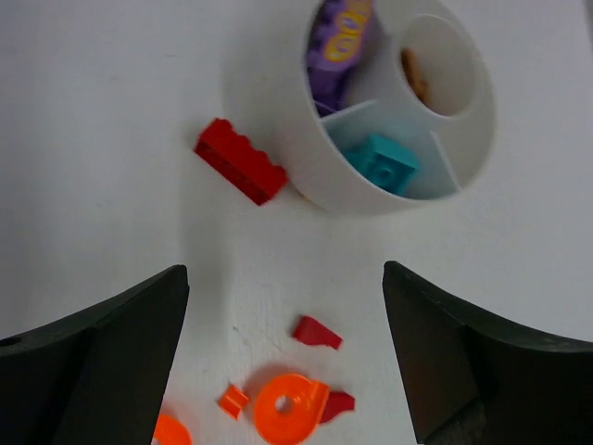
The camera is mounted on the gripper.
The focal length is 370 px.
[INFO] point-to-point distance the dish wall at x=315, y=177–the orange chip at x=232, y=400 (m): 0.159
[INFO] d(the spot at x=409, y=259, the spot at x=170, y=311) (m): 0.243
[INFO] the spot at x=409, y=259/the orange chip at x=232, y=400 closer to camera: orange chip at x=232, y=400
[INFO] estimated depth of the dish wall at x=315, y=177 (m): 0.233
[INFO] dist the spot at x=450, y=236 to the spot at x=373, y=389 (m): 0.158
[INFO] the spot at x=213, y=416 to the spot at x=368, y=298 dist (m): 0.146
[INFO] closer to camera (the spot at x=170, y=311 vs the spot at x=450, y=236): spot at x=170, y=311
